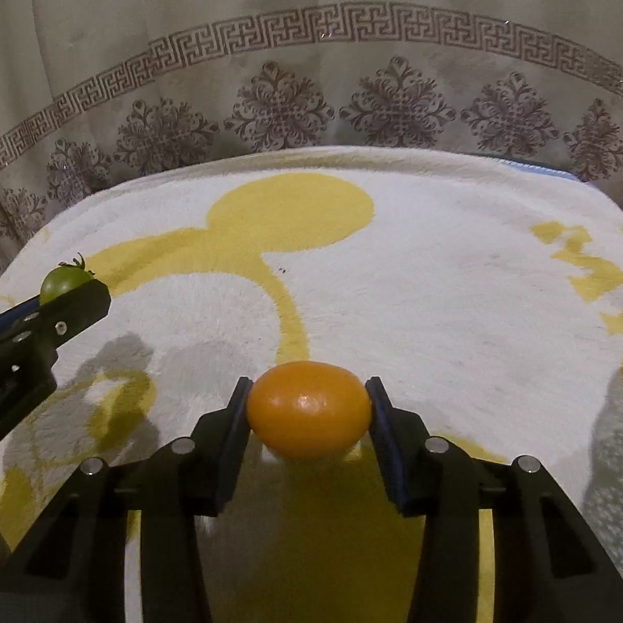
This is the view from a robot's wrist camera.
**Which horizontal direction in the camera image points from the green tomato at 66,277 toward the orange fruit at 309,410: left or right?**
right

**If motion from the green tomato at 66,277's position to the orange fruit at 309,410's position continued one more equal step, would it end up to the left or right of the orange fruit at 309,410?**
right

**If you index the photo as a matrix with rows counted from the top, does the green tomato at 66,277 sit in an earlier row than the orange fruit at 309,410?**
yes

